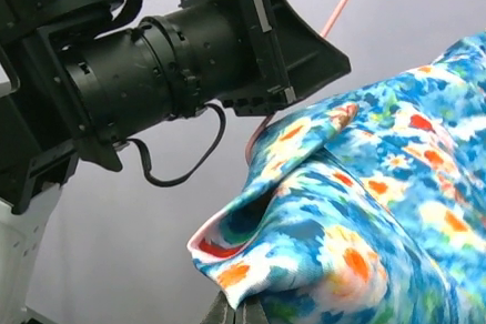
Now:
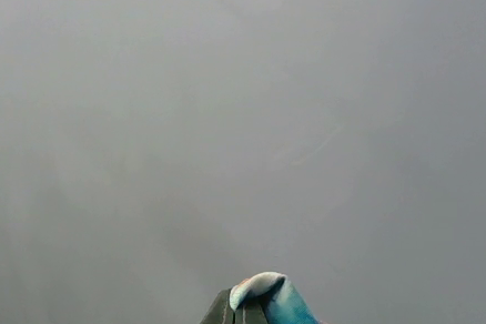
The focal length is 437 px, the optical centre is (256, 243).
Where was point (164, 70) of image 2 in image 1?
hidden
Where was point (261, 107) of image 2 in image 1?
hidden
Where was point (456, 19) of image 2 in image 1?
[393, 23]
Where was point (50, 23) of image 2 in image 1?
out of view
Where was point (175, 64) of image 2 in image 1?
hidden
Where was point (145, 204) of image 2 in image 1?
hidden
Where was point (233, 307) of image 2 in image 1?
on the gripper
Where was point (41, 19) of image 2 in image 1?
out of view
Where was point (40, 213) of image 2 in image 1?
hidden
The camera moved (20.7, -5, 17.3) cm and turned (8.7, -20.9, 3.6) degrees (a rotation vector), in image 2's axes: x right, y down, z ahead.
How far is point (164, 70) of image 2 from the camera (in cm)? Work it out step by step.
In image 1: hidden, so can't triangulate
Estimated depth ≈ 39.1 cm
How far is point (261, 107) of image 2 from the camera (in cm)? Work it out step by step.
In image 1: hidden, so can't triangulate
Estimated depth ≈ 38.0 cm
